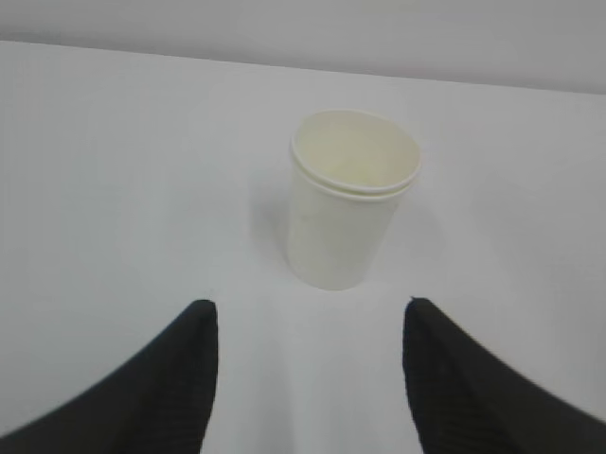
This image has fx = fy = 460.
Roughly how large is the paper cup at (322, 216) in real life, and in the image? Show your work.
Physical size ~ 10.1 cm
Opposite edges: (294, 272), (375, 117)
Size in the image = sqrt((375 - 294)**2 + (272 - 117)**2) = 175 px
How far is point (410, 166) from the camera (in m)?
0.23
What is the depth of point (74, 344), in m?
0.23
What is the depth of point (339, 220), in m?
0.23
